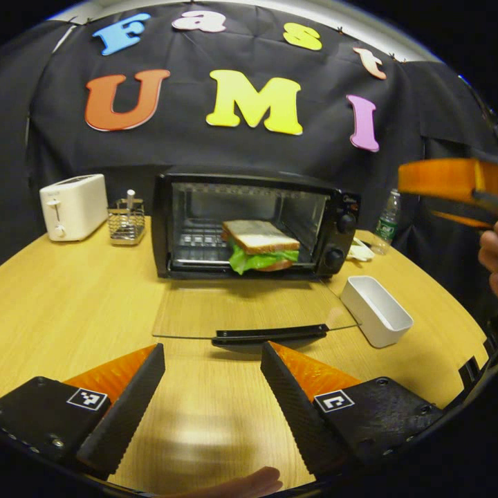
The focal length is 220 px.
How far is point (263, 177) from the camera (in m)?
0.280
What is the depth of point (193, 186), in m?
0.286
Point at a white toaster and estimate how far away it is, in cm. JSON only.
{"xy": [71, 198], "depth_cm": 39.8}
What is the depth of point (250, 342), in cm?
22.4
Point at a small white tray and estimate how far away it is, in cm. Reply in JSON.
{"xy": [375, 298], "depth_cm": 28.5}
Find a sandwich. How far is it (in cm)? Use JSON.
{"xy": [265, 247], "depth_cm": 31.9}
